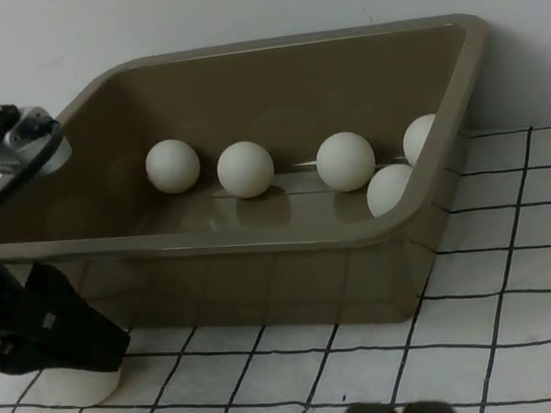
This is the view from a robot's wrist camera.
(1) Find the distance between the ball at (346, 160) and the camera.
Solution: around 61 cm
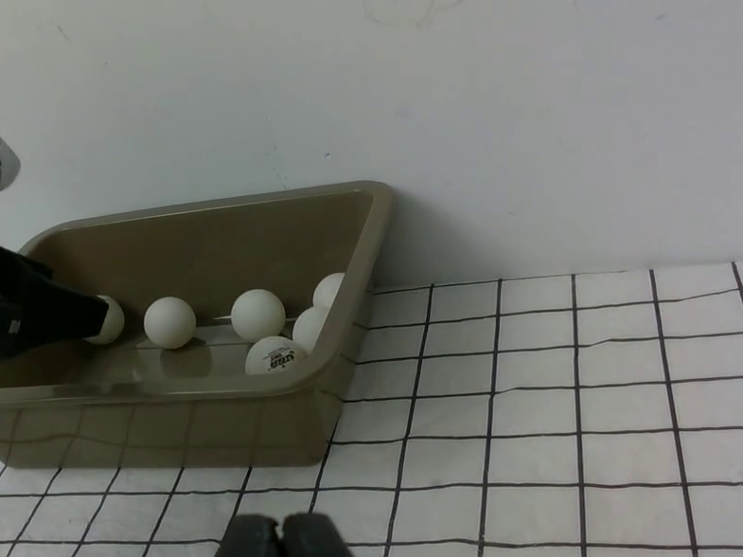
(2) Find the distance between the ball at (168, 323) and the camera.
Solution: around 64 cm
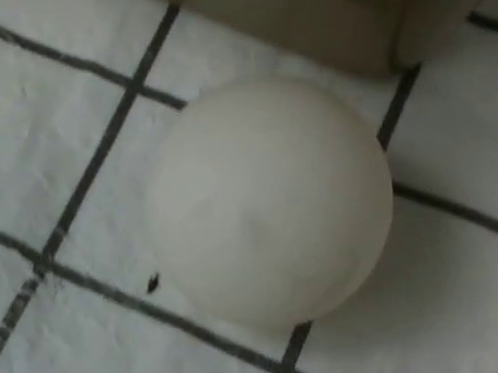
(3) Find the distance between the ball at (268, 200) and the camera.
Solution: around 15 cm
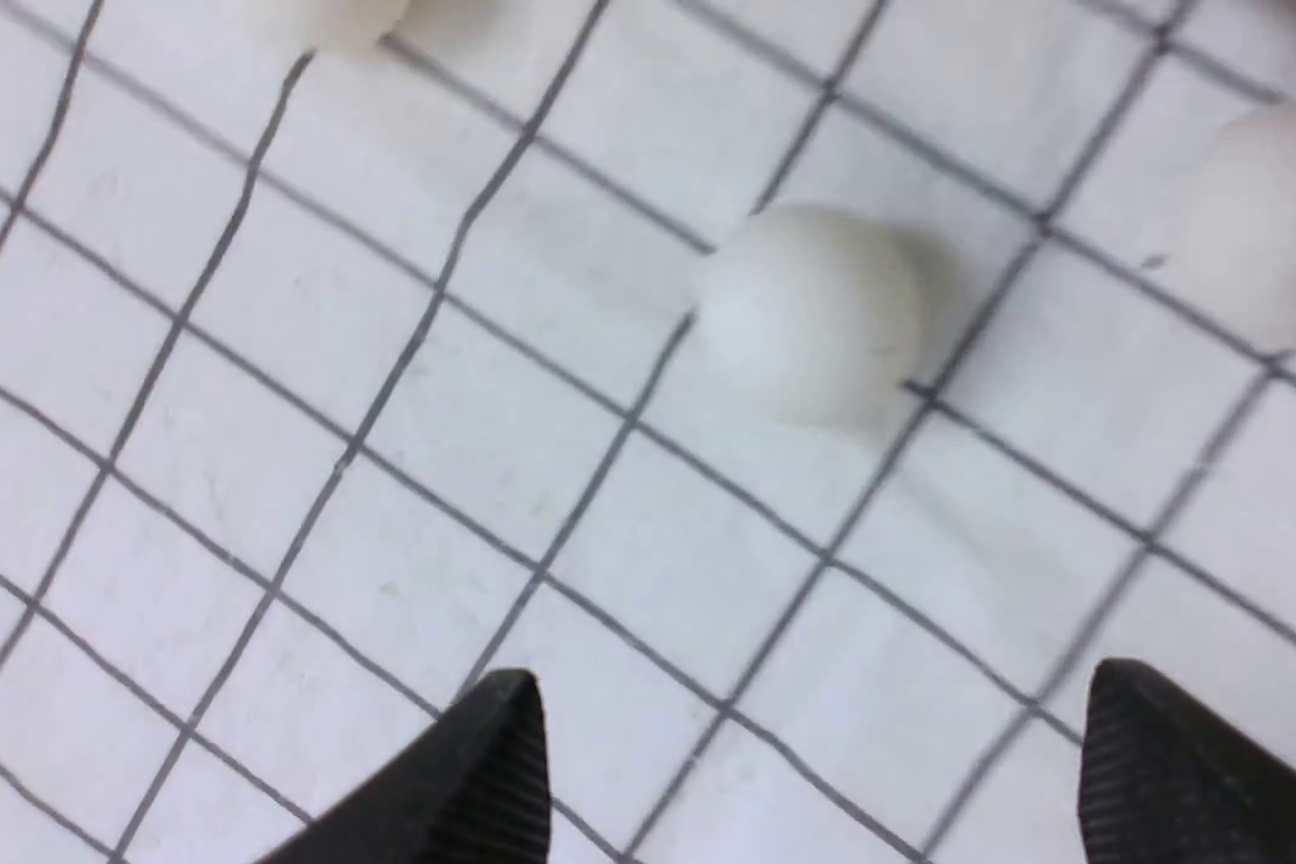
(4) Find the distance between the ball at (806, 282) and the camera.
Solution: around 20 cm
